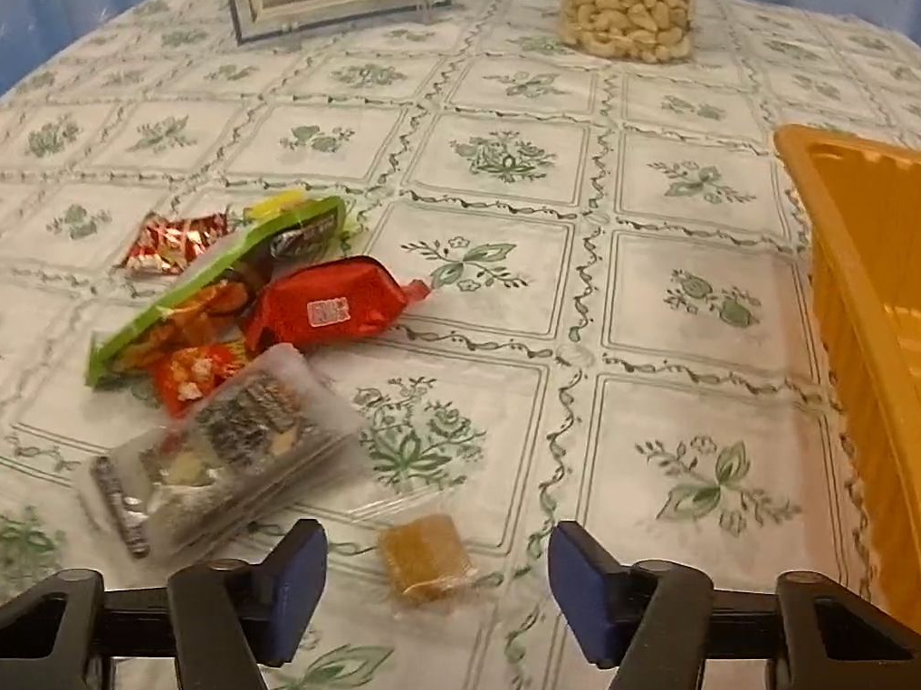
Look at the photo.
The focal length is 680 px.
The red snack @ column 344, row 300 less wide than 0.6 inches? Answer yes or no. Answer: No
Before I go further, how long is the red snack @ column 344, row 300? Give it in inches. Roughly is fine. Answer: 2
